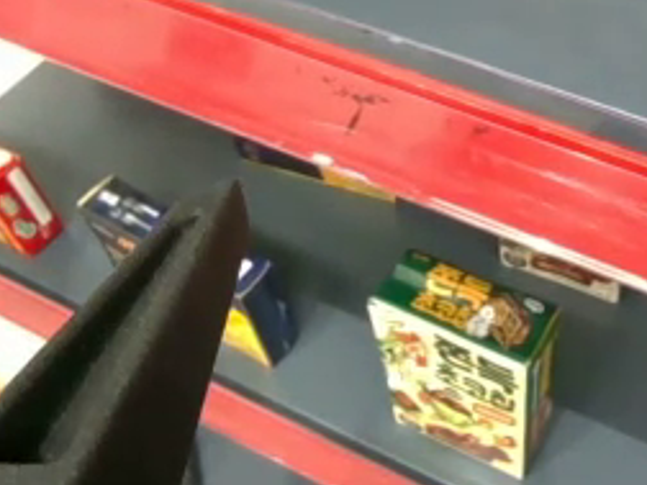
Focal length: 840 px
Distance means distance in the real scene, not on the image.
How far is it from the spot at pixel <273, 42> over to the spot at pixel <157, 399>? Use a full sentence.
The Euclidean distance from the spot at pixel <273, 42> to the spot at pixel <157, 399> measures 199 mm.
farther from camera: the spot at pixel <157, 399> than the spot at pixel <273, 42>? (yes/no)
No.
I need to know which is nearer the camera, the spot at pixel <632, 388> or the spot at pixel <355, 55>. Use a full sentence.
Depth-wise, of the spot at pixel <632, 388> and the spot at pixel <355, 55>, the nearer is the spot at pixel <355, 55>.
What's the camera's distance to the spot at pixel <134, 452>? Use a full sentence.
From the lens, the spot at pixel <134, 452> is about 92 mm away.
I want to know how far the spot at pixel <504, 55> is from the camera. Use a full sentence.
By my estimate, the spot at pixel <504, 55> is 251 mm from the camera.
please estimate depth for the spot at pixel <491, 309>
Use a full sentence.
The spot at pixel <491, 309> lies at roughly 495 mm from the camera.
